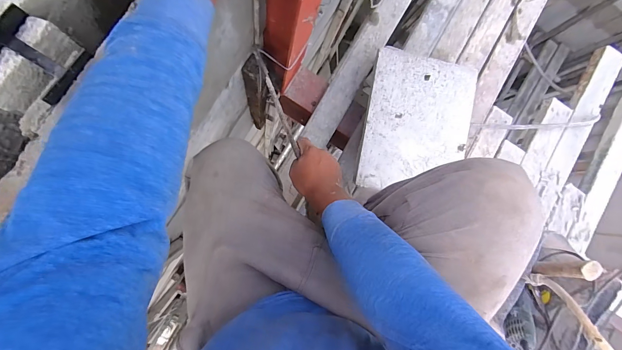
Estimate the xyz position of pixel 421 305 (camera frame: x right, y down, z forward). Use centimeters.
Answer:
(10.6, 12.5, 30.1)

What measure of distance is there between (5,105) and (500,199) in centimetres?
54.0

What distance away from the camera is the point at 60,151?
0.701 feet

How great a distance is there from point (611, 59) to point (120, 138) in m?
1.395

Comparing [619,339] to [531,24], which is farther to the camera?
[619,339]

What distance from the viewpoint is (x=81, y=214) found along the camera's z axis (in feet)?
0.680

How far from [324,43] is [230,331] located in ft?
7.183

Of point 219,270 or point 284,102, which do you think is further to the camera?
point 284,102

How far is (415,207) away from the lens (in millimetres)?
442

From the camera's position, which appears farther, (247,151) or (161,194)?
(247,151)

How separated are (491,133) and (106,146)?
0.989m

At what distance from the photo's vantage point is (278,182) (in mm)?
667

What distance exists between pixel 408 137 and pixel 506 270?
0.446 m

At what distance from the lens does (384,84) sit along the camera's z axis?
77.5 centimetres

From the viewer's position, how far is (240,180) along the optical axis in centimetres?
55.7

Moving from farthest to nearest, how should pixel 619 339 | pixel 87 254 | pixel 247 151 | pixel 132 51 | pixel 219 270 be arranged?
pixel 619 339 > pixel 247 151 > pixel 219 270 > pixel 132 51 > pixel 87 254

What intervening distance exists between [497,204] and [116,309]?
1.268 ft

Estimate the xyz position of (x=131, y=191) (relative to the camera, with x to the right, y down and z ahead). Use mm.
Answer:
(-133, 12, 232)

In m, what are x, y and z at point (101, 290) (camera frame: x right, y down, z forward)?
(-0.134, 0.074, 0.201)

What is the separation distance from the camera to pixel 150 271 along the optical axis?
0.248 meters

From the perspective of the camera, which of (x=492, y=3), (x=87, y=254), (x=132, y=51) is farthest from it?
(x=492, y=3)

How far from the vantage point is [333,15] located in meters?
1.849

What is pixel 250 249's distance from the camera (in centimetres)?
50.3
